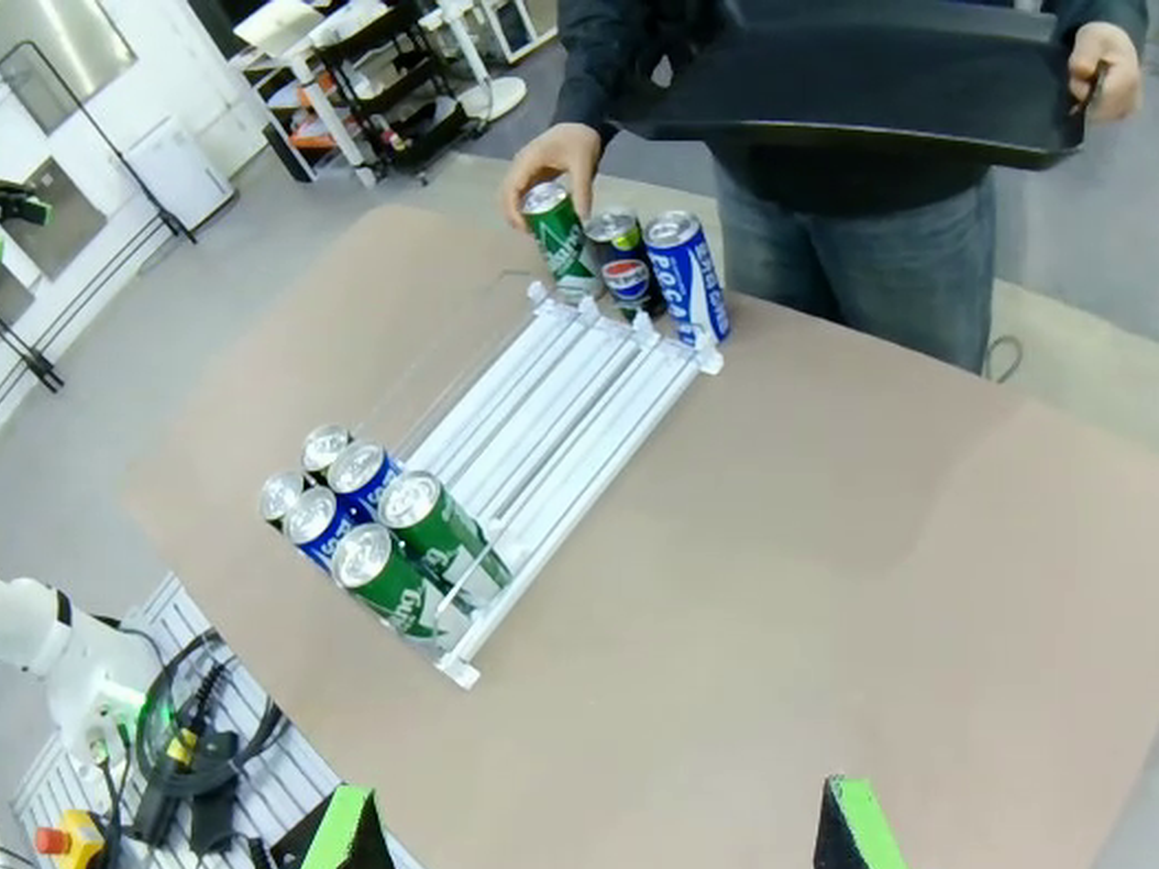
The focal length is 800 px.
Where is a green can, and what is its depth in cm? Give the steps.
Location: (438, 533)
Opposite edges: (420, 560), (469, 516)
Apparent size = √((469 − 420)² + (560 − 516)²) = 66 px
True size ≈ 5.1 cm
Distance from the camera = focal length × true size / apparent size = 800 × 5.1 / 66 = 61.8 cm
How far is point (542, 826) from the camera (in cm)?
56.5
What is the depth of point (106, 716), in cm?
87.6
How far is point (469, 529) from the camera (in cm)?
60.7
